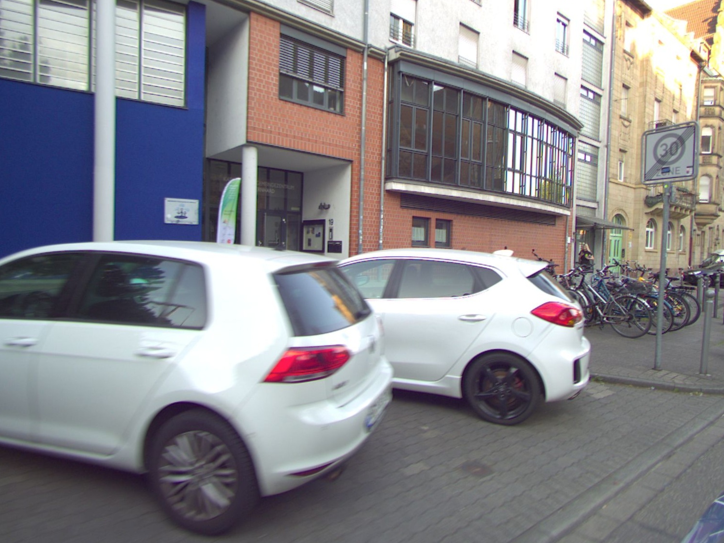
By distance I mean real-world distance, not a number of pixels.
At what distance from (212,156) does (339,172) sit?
3974 millimetres

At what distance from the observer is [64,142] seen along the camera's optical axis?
34.4 feet

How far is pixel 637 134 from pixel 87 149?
10852 millimetres

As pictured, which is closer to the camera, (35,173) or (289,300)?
(289,300)

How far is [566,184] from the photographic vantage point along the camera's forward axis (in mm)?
22253

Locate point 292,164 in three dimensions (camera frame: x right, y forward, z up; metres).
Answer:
(-2.32, 15.77, 3.42)

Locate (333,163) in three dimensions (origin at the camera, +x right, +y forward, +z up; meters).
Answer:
(-0.93, 15.42, 3.38)

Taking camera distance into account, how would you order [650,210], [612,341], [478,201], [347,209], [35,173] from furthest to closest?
[650,210]
[478,201]
[347,209]
[35,173]
[612,341]

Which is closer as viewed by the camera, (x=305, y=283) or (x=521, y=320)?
(x=305, y=283)

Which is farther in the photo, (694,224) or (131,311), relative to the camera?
(694,224)

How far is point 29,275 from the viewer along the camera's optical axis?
9.52 ft

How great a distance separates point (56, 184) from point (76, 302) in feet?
31.0

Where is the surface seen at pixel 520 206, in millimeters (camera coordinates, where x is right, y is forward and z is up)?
(6867, 20946, 2726)

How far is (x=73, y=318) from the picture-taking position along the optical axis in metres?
2.75

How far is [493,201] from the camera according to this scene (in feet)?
63.3

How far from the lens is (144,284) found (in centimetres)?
279

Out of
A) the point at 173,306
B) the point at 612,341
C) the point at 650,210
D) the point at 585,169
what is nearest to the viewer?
the point at 173,306

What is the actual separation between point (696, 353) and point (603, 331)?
1.54m

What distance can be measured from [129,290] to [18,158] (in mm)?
9825

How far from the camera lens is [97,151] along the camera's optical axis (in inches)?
406

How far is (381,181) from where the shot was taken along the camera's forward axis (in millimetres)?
15581

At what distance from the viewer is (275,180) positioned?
18.7m

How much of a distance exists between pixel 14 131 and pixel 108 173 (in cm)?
203
